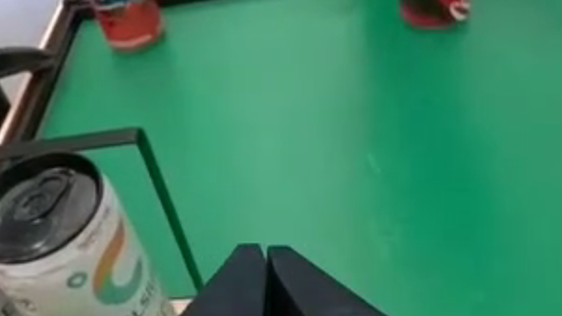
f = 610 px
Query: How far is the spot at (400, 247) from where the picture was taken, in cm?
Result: The depth is 43.7 cm.
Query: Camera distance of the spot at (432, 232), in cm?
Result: That's 44.4 cm.
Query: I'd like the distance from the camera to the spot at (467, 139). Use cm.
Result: About 50.6 cm.
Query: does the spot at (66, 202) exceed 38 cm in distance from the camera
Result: no
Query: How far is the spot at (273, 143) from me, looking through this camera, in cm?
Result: The spot at (273, 143) sits about 53.2 cm away.
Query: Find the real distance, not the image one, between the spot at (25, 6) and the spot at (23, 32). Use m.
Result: Around 0.206 m.
